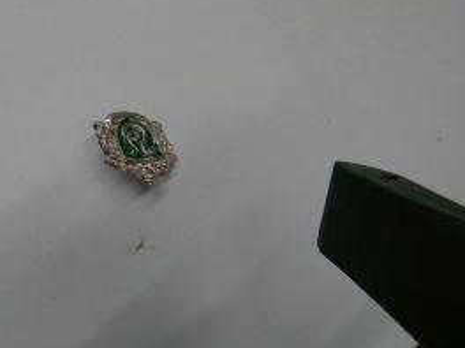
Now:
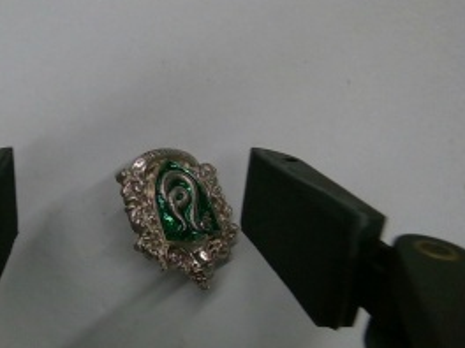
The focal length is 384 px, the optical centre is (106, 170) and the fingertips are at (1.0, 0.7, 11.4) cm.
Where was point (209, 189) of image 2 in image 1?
[155, 134]
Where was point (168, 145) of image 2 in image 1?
[128, 109]
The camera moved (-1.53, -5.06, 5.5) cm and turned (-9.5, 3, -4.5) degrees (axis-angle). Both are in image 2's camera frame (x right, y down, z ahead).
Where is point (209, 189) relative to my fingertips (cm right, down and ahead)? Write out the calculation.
Same point in image 1: (155, 134)
Lens distortion: small
With the camera's turn undone = (155, 134) rotated by (9.5, -3, 4.5) degrees = (141, 72)
Parallax in y = 72 - 189 = -117 px
Pixels from centre = 72 - 170 = -98 px
Depth = (focal length * move down - pixels from centre * move ahead) / parallax = (384 * (-5.06) - (-98) * 5.5) / (-117) = (-1943.04 - (-539)) / (-117) = -1404.04 / (-117) = 12.0 cm
Right of the camera = (x - centre x) * depth / focal length = (209 - 106) * 12.0 / 384 = 3.2 cm
Down from the camera = (y - centre y) * depth / focal length = (189 - 170) * 12.0 / 384 = 0.6 cm
From the fingertips = (right, down, depth) - fingertips = (3.2, 0.6, 12.0) - (1.0, 0.7, 11.4) = (2.2, -0.1, 0.6) cm
If I closed now, would that point be between the fingertips? maybe
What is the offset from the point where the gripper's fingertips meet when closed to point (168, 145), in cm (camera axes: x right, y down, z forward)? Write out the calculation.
Same point in image 1: (128, 109)
Lens distortion: small
With the camera's turn undone = (128, 109) rotated by (9.5, -3, 4.5) degrees = (116, 43)
Parallax in y = 43 - 145 = -102 px
Pixels from centre = 43 - 170 = -127 px
Depth = (focal length * move down - pixels from centre * move ahead) / parallax = (384 * (-5.06) - (-127) * 5.5) / (-102) = (-1943.04 - (-698.5)) / (-102) = -1244.54 / (-102) = 12.2 cm
Right of the camera = (x - centre x) * depth / focal length = (168 - 106) * 12.2 / 384 = 2.0 cm
Down from the camera = (y - centre y) * depth / focal length = (145 - 170) * 12.2 / 384 = -0.8 cm
From the fingertips = (right, down, depth) - fingertips = (2.0, -0.8, 12.2) - (1.0, 0.7, 11.4) = (1.0, -1.5, 0.8) cm
If I closed now, would that point be between the fingertips? maybe
